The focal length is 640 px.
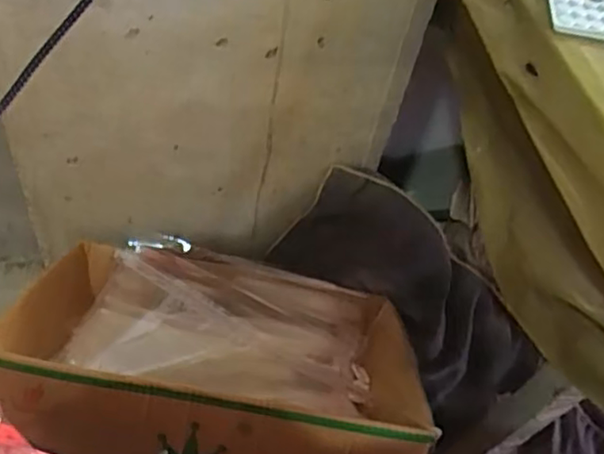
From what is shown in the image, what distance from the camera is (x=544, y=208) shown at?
1.952 ft

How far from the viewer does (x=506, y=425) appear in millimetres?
633

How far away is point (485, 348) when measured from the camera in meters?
0.849

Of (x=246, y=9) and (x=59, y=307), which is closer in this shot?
(x=246, y=9)

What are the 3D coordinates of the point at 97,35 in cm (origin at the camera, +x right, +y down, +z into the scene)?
(-19.6, -18.2, 59.7)

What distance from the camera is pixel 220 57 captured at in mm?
661

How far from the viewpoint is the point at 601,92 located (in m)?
0.513

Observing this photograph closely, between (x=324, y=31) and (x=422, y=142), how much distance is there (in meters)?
0.564

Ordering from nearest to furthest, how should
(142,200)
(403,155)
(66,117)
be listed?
(66,117) → (142,200) → (403,155)

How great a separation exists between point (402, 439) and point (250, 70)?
403 mm

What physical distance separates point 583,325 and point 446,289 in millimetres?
311

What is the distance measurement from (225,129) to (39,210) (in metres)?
0.252

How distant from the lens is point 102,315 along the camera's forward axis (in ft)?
2.689

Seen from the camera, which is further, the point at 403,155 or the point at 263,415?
the point at 403,155

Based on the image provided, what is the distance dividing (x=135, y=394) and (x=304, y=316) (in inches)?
13.32

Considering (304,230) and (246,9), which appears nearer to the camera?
(246,9)

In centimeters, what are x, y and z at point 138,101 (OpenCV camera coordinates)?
(-17.8, -13.5, 67.8)

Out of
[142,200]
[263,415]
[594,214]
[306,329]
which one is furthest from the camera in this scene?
[306,329]

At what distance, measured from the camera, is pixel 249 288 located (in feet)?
2.816

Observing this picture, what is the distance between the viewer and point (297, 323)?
0.865 metres

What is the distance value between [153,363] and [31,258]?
67.4 cm

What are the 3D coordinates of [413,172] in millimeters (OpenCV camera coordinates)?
(213, -105, 1285)

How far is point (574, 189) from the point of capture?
48.3cm
